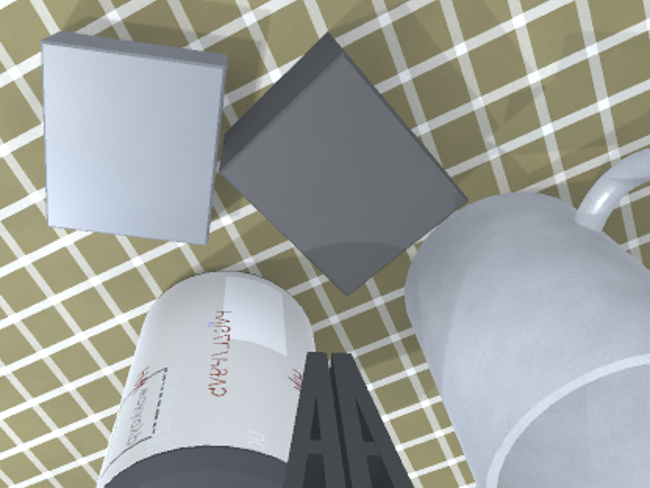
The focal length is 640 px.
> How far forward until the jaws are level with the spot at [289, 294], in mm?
Still 124 millimetres.
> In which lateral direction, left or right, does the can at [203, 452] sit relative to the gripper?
I'd say left.
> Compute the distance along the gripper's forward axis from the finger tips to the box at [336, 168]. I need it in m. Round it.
0.09 metres ahead.
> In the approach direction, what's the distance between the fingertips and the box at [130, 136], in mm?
Looks like 106 millimetres.
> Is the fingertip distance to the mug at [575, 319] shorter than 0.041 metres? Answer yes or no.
no
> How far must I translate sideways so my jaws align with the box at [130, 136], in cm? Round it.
About 6 centimetres to the left, I think.
